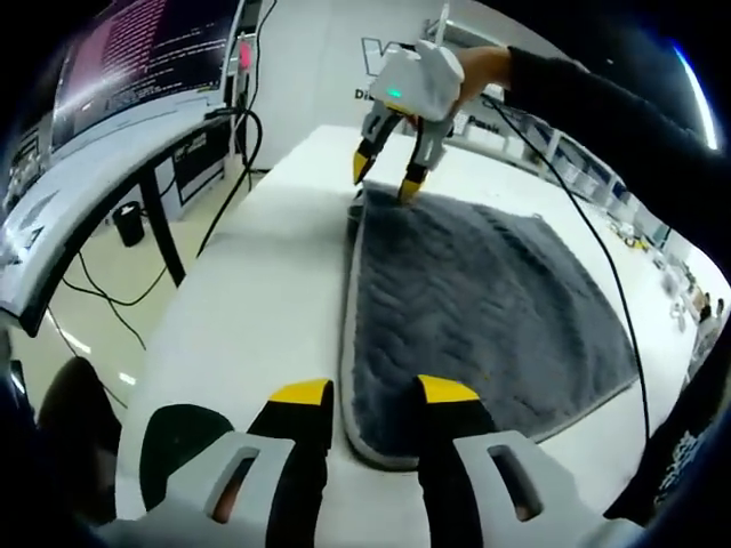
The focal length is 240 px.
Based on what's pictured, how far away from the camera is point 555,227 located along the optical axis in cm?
42.7

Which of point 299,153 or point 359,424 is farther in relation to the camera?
point 299,153

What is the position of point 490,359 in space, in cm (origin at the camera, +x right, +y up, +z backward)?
(8.5, -6.1, -14.9)

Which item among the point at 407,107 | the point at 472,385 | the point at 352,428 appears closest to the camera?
the point at 352,428

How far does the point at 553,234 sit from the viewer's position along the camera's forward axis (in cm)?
34.0

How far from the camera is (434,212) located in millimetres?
299

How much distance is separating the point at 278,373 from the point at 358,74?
275.0cm

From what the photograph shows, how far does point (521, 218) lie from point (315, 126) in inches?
96.96

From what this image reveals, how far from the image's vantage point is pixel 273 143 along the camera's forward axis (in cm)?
218.0

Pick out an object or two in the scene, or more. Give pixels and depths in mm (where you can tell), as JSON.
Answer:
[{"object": "white worktop", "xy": [263, 297], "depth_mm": 170}, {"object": "folded grey towel", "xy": [480, 303], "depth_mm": 191}, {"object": "monitor", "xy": [137, 51]}]

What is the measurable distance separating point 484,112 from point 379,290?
3.05m

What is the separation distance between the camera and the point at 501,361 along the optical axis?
0.15m

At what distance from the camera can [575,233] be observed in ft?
1.47

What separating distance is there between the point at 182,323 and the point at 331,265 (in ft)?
0.45

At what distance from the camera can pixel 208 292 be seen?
162 mm

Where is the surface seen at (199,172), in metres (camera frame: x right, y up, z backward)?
(-1.496, 0.874, -1.599)

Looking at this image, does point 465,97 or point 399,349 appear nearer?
point 399,349

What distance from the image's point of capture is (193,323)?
0.454 ft
